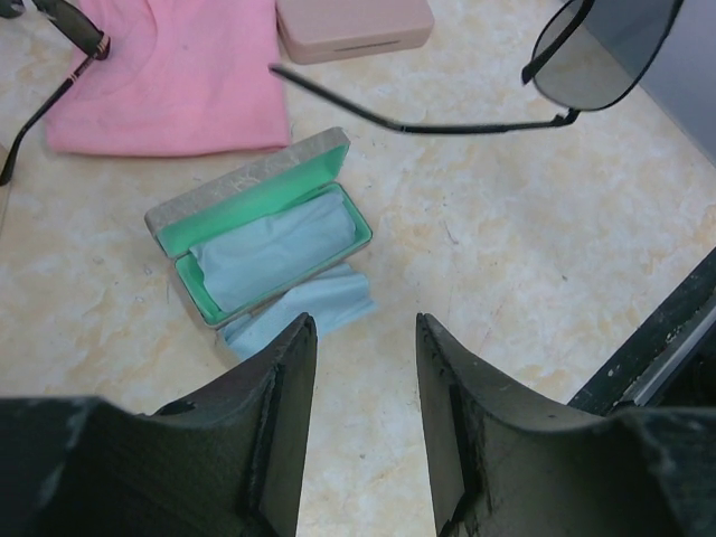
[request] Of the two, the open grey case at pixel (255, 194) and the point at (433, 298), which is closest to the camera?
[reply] open grey case at pixel (255, 194)
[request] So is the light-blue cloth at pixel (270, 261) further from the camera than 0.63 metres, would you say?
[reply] nope
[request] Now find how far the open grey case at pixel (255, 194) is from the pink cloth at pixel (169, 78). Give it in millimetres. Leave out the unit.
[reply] 159
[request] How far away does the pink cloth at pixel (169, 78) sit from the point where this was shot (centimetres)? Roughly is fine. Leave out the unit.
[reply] 39
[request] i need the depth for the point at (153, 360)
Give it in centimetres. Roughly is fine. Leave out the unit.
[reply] 34
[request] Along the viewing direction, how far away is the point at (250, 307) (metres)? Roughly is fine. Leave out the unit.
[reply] 0.35
